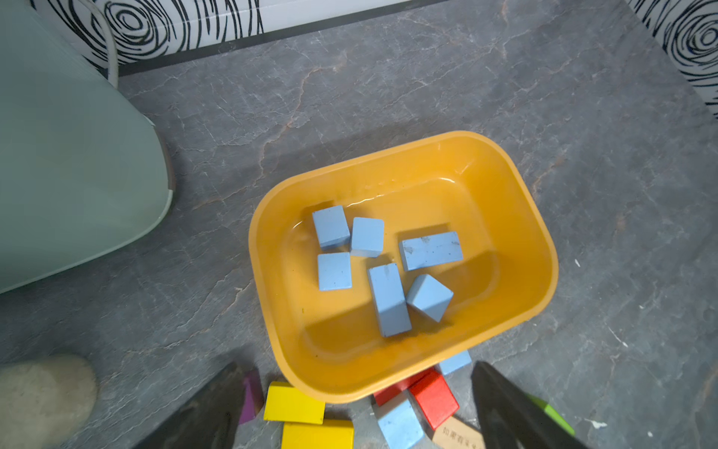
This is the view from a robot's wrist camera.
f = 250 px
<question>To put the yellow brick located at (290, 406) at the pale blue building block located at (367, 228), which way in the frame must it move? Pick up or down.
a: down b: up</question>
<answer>b</answer>
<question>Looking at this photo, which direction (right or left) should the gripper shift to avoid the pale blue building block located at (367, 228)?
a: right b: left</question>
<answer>b</answer>
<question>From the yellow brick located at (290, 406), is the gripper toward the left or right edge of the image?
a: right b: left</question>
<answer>a</answer>
